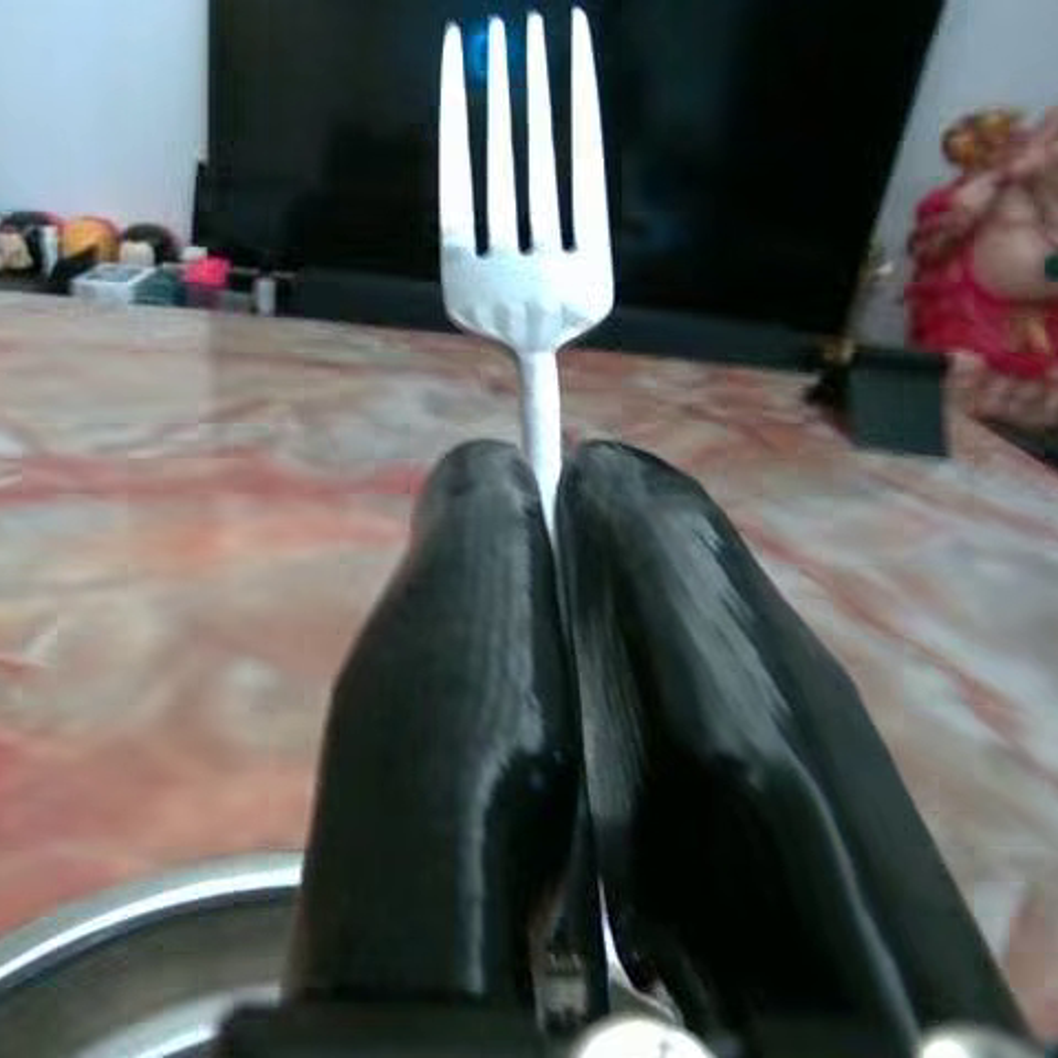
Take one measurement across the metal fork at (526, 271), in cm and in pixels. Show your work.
True span ≈ 2.2 cm
Endpoints: (441, 278), (608, 265)
Span in pixels = √((608 - 441)² + (278 - 265)²) = 168 px
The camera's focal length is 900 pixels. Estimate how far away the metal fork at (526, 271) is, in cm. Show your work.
Depth = focal length · true span / span in pixels = 900 · 2.2 / 168 = 11.8 cm
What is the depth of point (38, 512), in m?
0.404
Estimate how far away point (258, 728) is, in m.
0.278
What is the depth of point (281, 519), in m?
0.415
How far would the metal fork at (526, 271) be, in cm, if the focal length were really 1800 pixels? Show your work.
Depth = focal length · true span / span in pixels = 1800 · 2.2 / 168 = 23.6 cm
